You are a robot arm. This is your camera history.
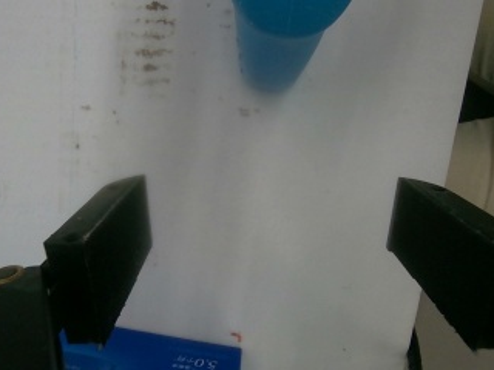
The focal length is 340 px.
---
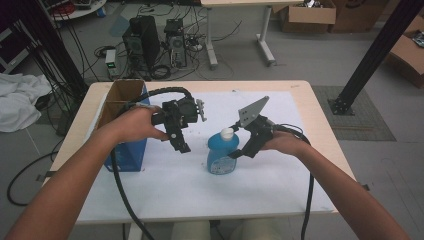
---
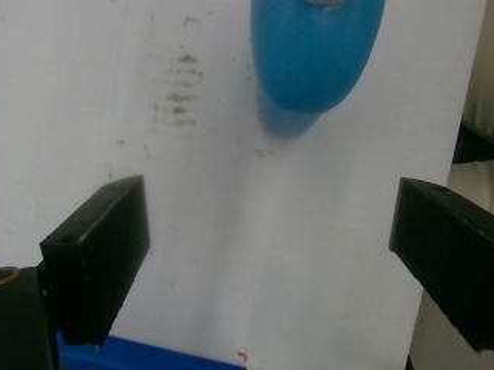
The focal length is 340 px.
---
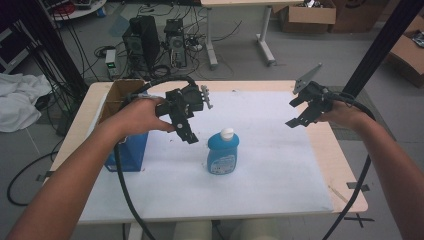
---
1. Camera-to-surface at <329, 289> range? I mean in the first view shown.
10.9 inches.
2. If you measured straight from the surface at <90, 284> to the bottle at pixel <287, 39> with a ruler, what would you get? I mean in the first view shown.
3.9 inches.
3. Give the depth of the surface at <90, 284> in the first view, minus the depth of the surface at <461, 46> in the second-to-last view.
-8.4 inches.
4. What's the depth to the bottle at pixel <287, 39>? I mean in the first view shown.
4.6 inches.
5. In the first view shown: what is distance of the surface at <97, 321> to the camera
2.8 inches.
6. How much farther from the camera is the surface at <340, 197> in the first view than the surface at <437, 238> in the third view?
7.2 inches.
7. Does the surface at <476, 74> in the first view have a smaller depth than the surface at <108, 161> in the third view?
Nope.
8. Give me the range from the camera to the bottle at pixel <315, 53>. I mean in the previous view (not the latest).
5.1 inches.
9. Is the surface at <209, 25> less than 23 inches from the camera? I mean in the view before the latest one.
Yep.
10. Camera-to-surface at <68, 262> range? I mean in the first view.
2.6 inches.
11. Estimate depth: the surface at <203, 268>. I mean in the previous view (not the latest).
12.0 inches.
